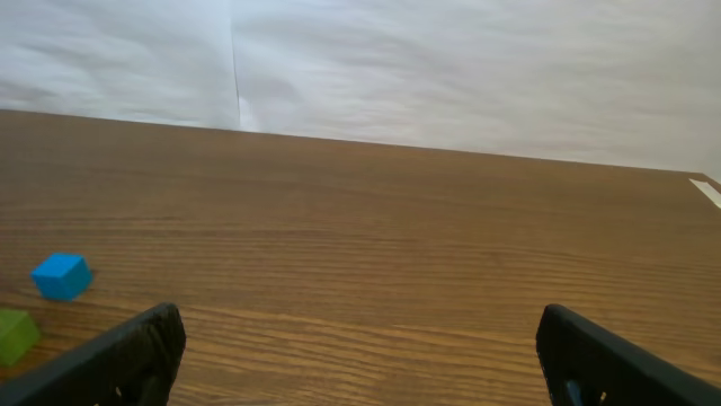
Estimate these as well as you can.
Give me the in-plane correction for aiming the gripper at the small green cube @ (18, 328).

That's 23.9 cm to the left and 12.1 cm down.

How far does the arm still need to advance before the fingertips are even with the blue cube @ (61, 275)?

The blue cube @ (61, 275): 15.6 cm.

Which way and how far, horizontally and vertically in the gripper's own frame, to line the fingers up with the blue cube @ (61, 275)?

In the tool frame, pointing the fingers straight at the blue cube @ (61, 275) calls for a shift of 24.4 cm to the left and 11.5 cm down.

